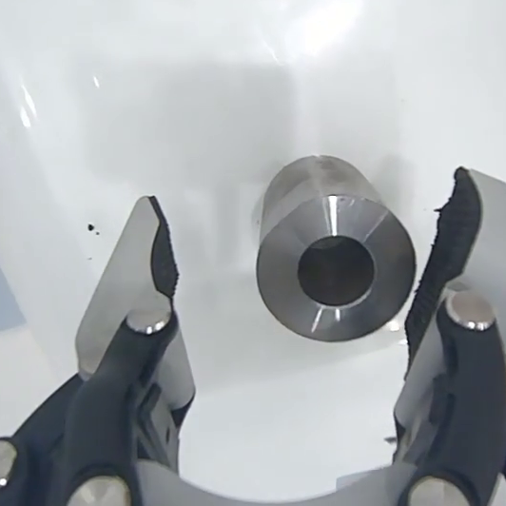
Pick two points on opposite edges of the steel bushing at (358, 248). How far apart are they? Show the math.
Real size ≈ 3.6 cm
Edge pixels: (259, 248), (413, 248)
Size in pixels = 413 - 259 = 154 px
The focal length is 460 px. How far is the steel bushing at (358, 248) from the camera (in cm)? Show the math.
Depth = focal length * real size / size in pixels = 460 * 3.6 / 154 = 10.8 cm
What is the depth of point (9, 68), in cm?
13.9
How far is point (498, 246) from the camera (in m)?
0.089
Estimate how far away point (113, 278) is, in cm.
9.6
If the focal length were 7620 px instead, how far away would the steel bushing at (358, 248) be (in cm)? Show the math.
Depth = focal length * real size / size in pixels = 7620 * 3.6 / 154 = 178.1 cm
